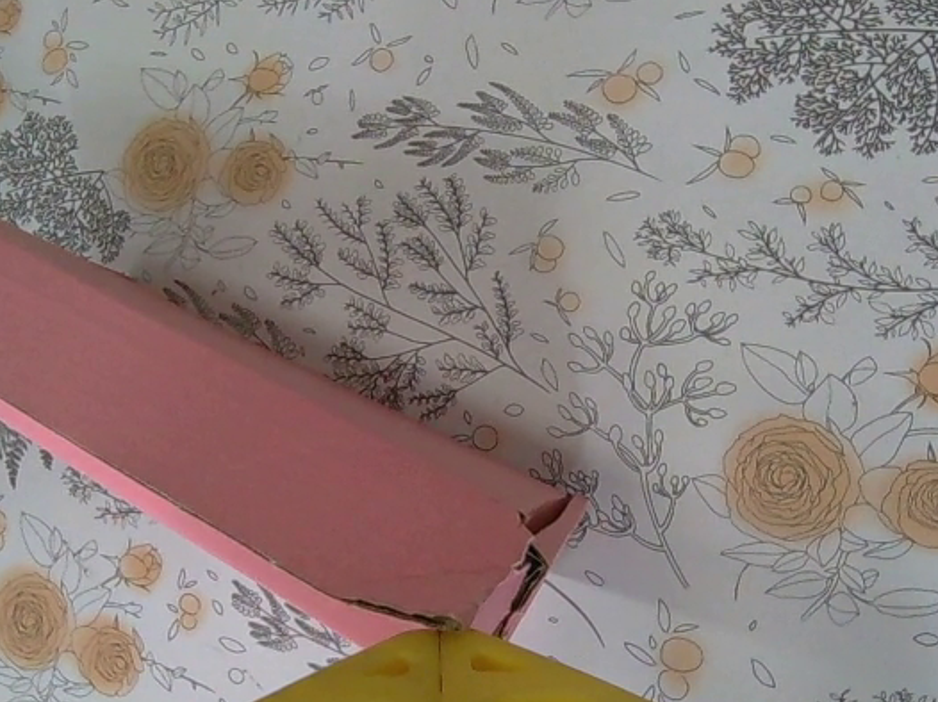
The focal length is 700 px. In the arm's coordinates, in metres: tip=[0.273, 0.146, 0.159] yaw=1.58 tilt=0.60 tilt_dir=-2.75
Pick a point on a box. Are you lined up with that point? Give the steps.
Box: at (211, 435)
Going straight down, the gripper lands at: (542, 551)
Error right in the picture ≈ -0.044 m
Error up in the picture ≈ 0.032 m
Picture right, in the arm's axes = (cos(yaw), sin(yaw)) = (cos(1.58), sin(1.58)) = (-0.009, 1.000)
Picture up, in the arm's axes = (-sin(yaw), cos(yaw)) = (-1.000, -0.009)
Move = error right × picture right + error up × picture up = -0.044 × (-0.009, 1.000) + 0.032 × (-1.000, -0.009) = (-0.032, -0.044) m
New position = tip + move = (0.273, 0.146) + (-0.032, -0.044) = (0.241, 0.102) m
Length of the move = √((-0.032)² + (-0.044)²) = 0.054 m
Lined up (within 0.02 m)? 0.054 ≥ 0.02, so no
